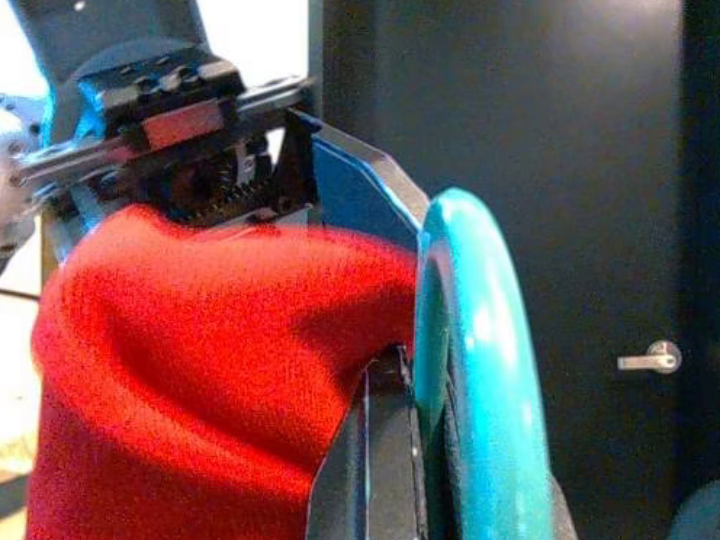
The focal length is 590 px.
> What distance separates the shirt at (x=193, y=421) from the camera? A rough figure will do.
About 0.10m.
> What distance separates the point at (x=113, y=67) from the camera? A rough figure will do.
About 0.17m.
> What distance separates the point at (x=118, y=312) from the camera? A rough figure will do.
About 0.10m.
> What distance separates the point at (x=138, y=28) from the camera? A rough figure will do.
About 0.18m.
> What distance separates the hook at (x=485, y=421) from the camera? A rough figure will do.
About 0.05m.
